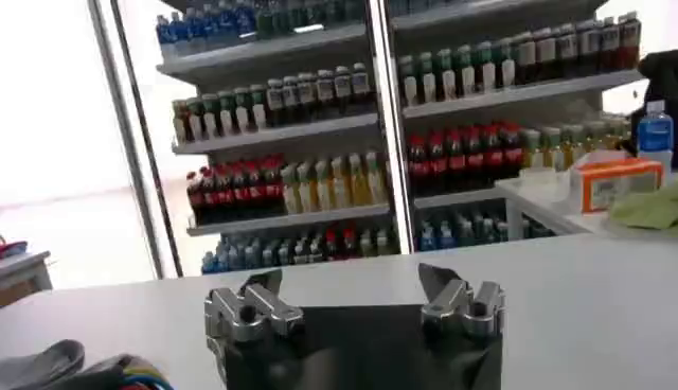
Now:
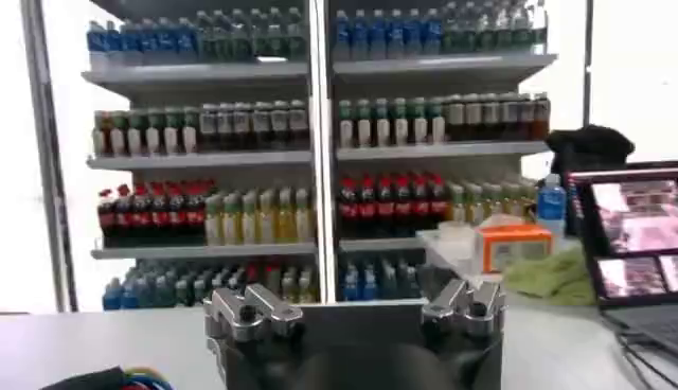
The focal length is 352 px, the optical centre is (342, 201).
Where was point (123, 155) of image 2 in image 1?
[202, 139]
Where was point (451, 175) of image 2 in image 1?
[525, 120]
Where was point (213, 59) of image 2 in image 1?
[272, 34]
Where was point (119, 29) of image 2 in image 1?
[182, 18]
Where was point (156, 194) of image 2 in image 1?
[234, 172]
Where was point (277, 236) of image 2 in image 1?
[351, 200]
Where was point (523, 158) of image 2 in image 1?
[604, 93]
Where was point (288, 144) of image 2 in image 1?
[354, 109]
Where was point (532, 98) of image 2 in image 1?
[616, 22]
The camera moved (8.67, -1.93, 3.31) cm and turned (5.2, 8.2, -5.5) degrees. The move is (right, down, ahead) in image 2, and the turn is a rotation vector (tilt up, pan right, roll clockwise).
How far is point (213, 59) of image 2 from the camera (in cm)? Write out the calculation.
Same point in image 1: (272, 34)
Lens distortion: small
Corrected for the turn = (272, 34) rotated by (-5.2, -8.2, 5.5) degrees = (237, 58)
Shift in x = 237 - 213 = 24 px
Pixels from centre = 237 - 342 = -105 px
Depth = (focal length * move right - pixels from centre * move ahead) / shift = (352 * 8.67 - (-105) * 3.31) / 24 = (3051.84 - (-347.55)) / 24 = 3399.39 / 24 = 141.6 cm
